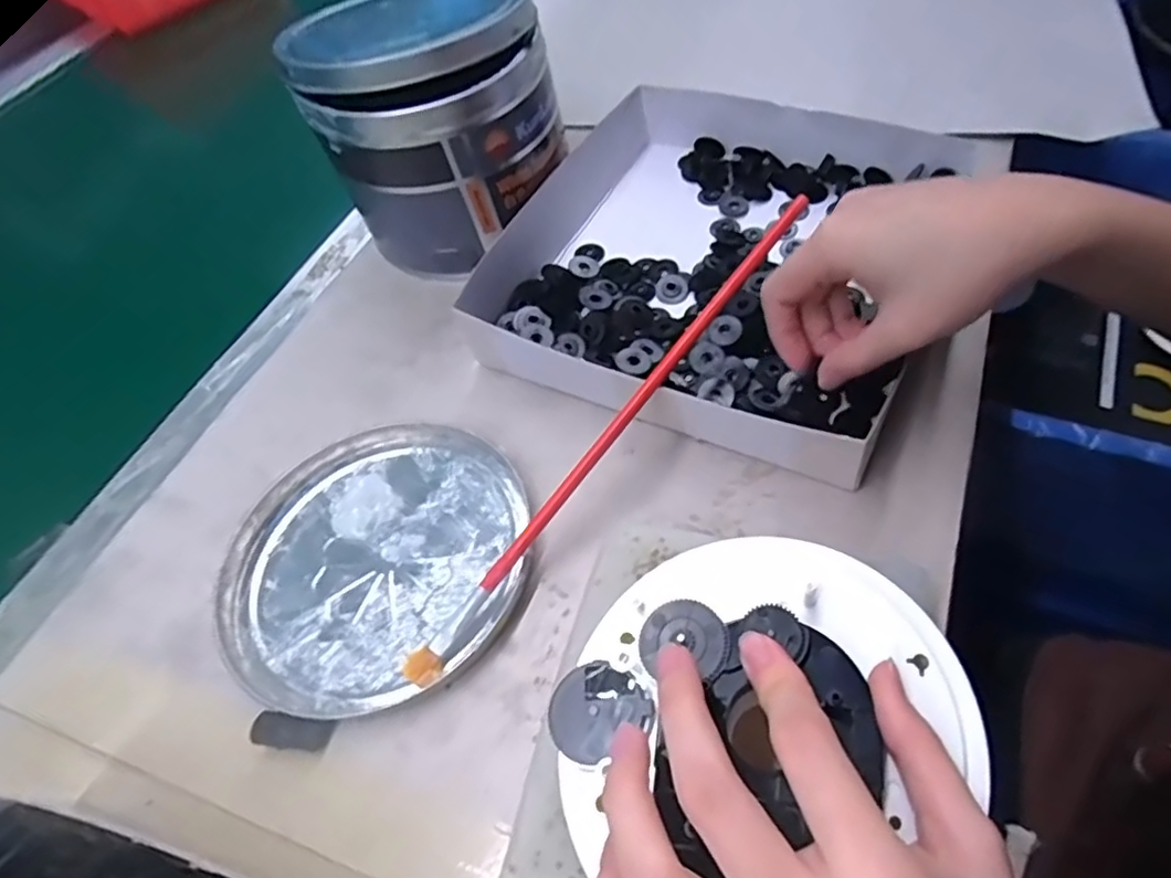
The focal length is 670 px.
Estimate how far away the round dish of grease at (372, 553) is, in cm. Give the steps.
Opposite edges: (444, 427), (268, 711)
Physical span ≈ 14.5 cm
Apparent span = √((444 - 268)² + (711 - 427)²) = 334 px
Distance from the camera = focal length · physical span / apparent span = 670 · 14.5 / 334 = 29.1 cm
